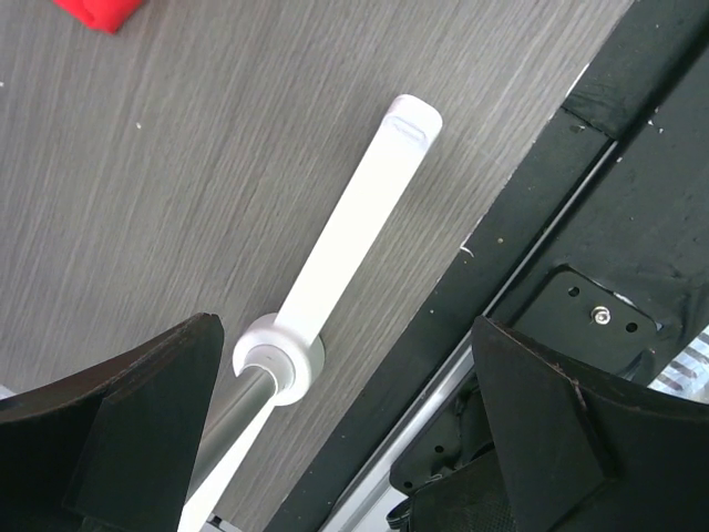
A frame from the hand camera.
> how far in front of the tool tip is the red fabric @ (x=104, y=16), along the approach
0.190 m
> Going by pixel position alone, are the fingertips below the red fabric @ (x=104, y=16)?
Yes
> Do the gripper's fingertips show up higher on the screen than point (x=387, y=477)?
Yes
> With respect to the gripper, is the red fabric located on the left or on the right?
Left
